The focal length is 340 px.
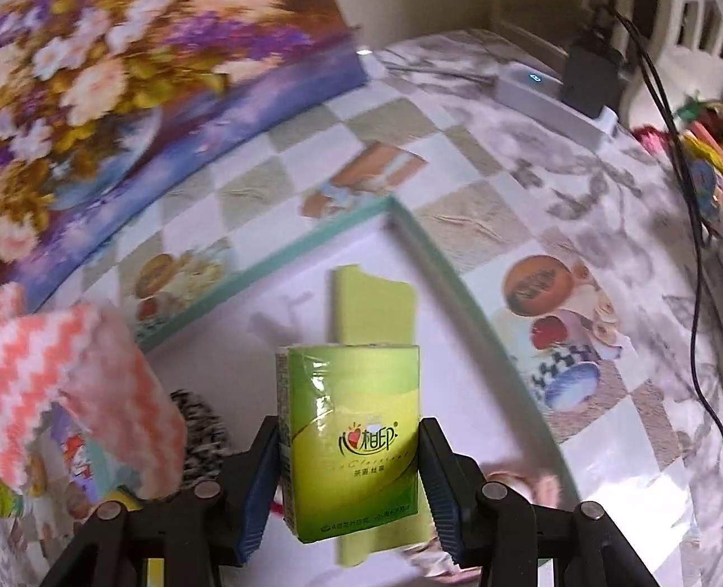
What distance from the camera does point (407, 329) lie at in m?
0.201

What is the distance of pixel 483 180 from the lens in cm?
24.2

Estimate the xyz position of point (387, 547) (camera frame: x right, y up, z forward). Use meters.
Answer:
(0.013, -0.115, 0.125)

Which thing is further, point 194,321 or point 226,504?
point 194,321

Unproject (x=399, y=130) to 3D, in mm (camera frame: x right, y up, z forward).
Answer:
(34, 142, 275)

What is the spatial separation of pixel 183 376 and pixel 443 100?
1.079 ft

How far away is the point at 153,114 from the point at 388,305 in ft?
0.946

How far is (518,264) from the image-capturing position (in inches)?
8.31

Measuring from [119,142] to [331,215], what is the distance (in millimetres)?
236

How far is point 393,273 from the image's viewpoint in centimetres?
22.2

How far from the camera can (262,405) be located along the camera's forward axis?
20.4 centimetres

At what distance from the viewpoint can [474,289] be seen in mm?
211

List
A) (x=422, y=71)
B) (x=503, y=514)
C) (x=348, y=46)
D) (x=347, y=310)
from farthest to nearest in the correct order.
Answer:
(x=422, y=71) > (x=348, y=46) > (x=347, y=310) > (x=503, y=514)

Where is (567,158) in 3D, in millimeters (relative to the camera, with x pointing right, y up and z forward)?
(174, 119, 239)

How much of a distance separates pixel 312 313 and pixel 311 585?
6.99 inches

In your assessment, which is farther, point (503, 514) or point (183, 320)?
point (183, 320)

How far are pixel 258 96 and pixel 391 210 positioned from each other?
19.5 cm

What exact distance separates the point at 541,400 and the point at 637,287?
0.379ft

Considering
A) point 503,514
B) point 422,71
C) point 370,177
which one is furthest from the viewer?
point 422,71

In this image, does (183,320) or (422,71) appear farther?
(422,71)

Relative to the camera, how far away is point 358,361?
3.90 inches

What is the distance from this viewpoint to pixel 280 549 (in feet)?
0.536

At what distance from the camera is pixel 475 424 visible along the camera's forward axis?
0.176m
